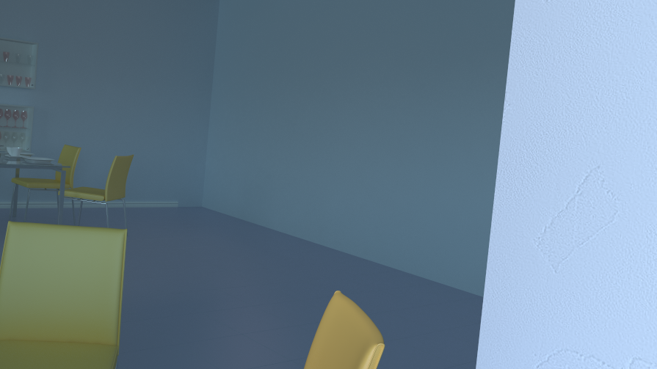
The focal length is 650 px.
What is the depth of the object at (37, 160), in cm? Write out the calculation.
Opposite edges: (21, 158), (53, 160)
True span ≈ 25.8 cm
Span in pixels = √((53 − 21)² + (160 − 158)²) = 32 px
Distance = focal length × true span ÷ span in pixels = 650 × 25.8 ÷ 32 = 524.1 cm
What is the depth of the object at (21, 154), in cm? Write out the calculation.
Opposite edges: (7, 153), (32, 154)
True span ≈ 22.0 cm
Span in pixels = √((32 − 7)² + (154 − 153)²) = 25 px
Distance = focal length × true span ÷ span in pixels = 650 × 22.0 ÷ 25 = 572.0 cm
